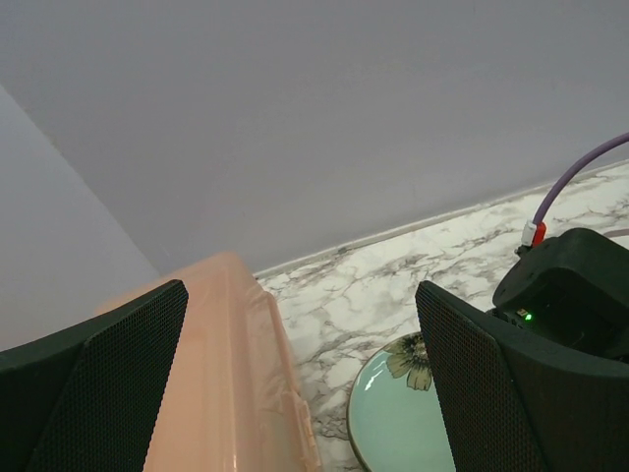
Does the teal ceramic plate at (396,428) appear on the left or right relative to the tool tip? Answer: right
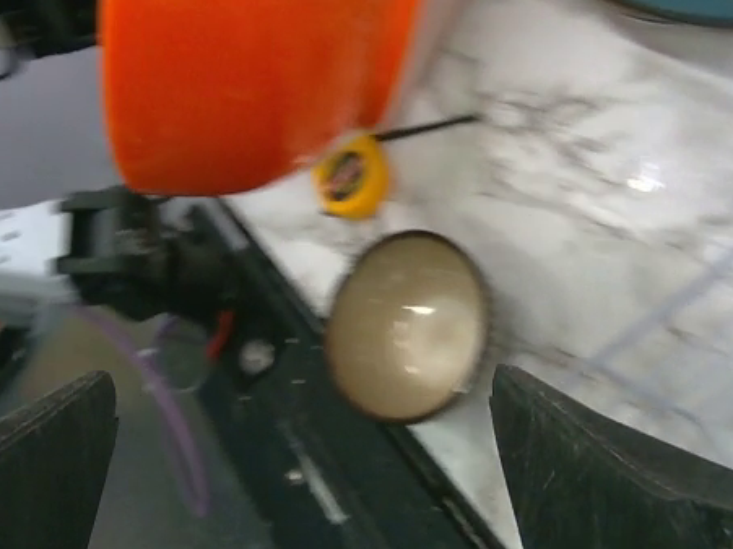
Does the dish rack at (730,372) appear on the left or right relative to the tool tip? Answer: right
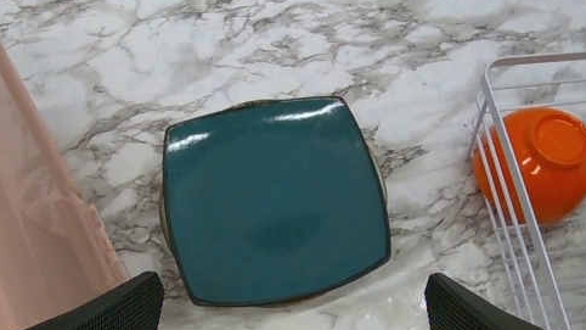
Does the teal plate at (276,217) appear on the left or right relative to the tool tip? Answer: left
